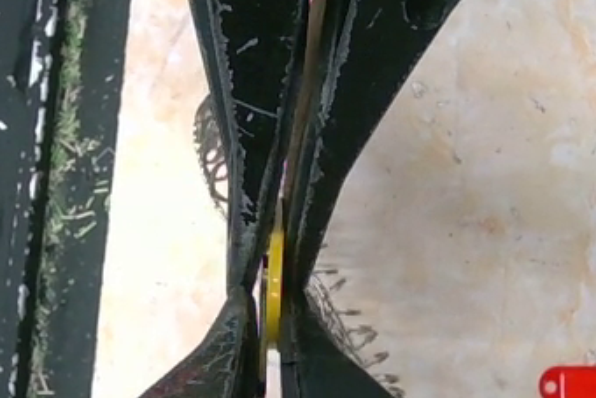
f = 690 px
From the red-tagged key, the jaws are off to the left as seen in the photo.
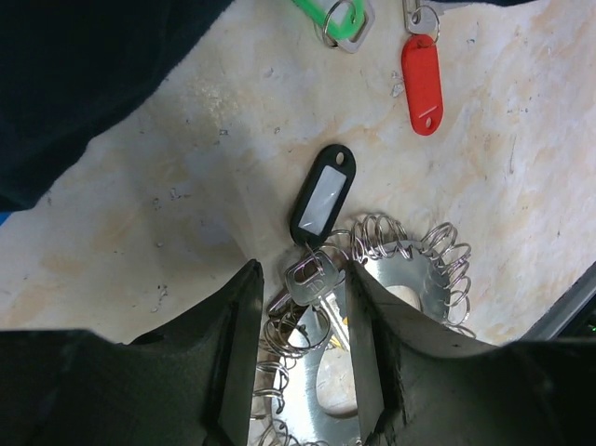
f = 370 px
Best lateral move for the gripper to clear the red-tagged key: left.
